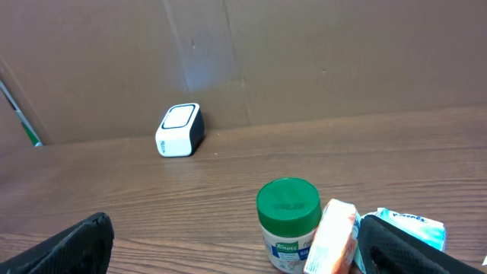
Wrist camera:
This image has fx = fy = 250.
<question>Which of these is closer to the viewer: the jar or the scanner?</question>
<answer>The jar.</answer>
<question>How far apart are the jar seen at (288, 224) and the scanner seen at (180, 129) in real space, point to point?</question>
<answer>Roughly 39.1 cm.</answer>
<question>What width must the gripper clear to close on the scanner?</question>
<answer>Roughly 11.3 cm.</answer>
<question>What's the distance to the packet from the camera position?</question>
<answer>Roughly 22.4 cm.</answer>
